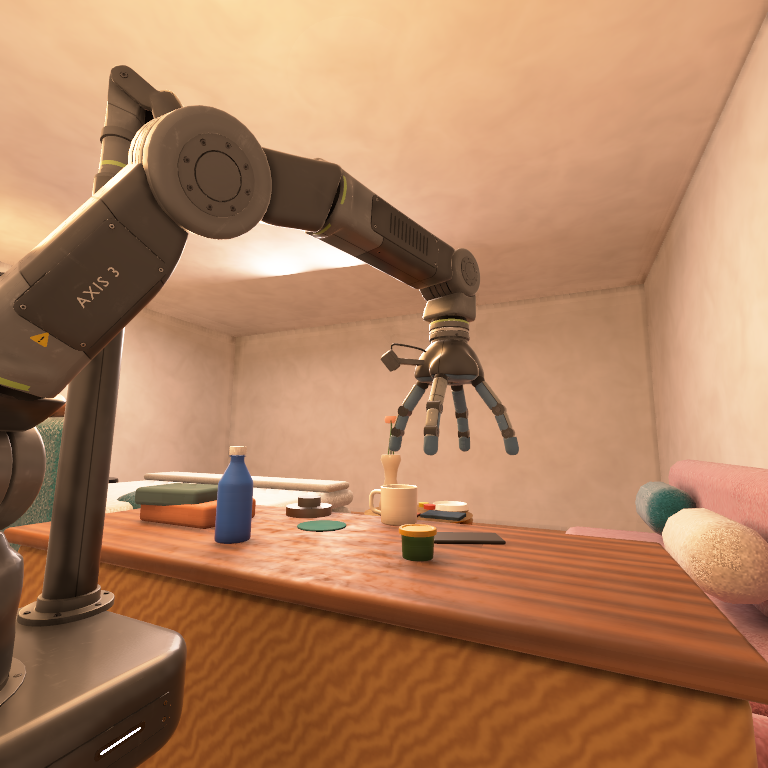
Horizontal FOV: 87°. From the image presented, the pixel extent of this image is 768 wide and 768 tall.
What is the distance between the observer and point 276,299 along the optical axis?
5.606m

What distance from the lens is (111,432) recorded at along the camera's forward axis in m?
0.505

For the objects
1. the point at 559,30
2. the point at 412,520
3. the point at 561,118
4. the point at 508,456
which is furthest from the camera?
the point at 508,456

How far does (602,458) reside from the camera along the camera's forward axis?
4.860 meters

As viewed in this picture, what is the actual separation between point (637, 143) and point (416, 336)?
3.751 meters

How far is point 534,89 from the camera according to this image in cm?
224.7

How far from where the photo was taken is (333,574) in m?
0.586

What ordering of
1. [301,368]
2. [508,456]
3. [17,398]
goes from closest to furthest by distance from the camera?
1. [17,398]
2. [508,456]
3. [301,368]

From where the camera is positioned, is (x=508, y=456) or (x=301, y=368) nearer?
(x=508, y=456)

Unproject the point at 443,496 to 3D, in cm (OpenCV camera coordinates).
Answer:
(82.7, 156.4, 559.9)

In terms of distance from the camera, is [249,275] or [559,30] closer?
[559,30]

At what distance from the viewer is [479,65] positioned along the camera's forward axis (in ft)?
6.914

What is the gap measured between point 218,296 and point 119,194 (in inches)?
224.52

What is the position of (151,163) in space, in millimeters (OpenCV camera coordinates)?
(-175, -166, 302)

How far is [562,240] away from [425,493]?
3639 millimetres

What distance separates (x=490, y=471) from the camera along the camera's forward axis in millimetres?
5382

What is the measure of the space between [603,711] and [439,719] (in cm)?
17.9

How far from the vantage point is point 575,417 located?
5.044 meters

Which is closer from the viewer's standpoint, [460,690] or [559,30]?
[460,690]

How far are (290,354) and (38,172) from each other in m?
4.302

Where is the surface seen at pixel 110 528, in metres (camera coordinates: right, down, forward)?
(-0.594, 0.314, 0.875)

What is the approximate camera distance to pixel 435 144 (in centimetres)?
266.8

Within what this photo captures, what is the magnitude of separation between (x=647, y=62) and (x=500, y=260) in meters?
2.288
